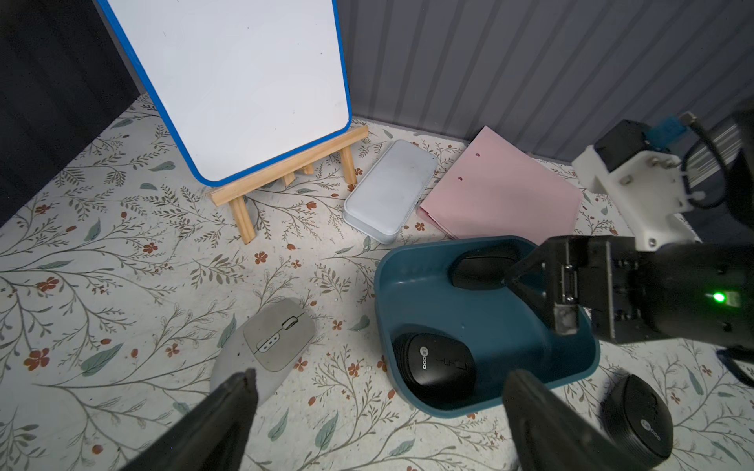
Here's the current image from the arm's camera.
Input: what sideways move puts the gripper in line with the black mouse at pixel (436, 360)?
Output: 6.3 centimeters to the right.
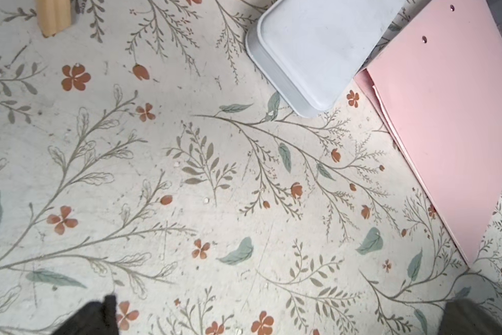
Input: what sideways move puts the gripper in line with the pink folder at pixel (444, 88)?
Output: 19.8 centimeters to the right.
